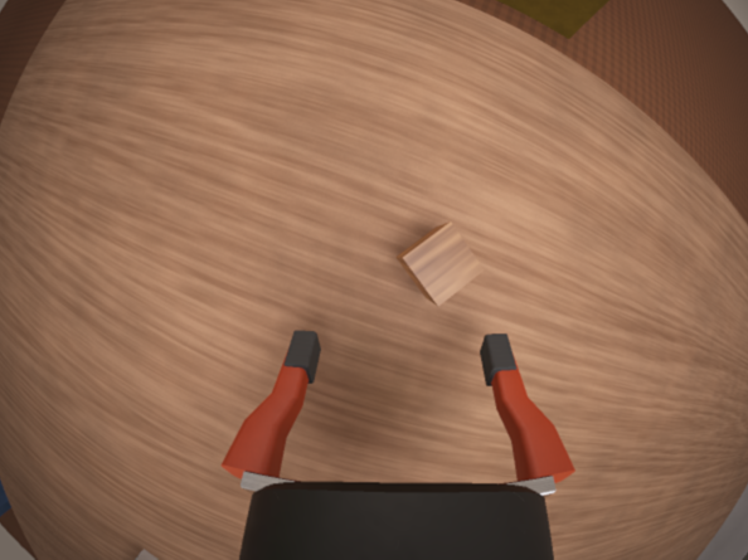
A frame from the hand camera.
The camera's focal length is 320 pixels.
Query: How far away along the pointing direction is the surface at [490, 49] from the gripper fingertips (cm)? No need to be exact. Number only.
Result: 12
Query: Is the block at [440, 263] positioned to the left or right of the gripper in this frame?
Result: right
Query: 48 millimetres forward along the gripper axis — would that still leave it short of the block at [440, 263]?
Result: No
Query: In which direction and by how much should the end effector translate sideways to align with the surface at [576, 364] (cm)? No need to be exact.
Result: 11 to the right
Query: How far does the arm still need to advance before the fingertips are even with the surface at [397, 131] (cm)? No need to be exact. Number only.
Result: 8
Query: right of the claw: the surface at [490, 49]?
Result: Yes
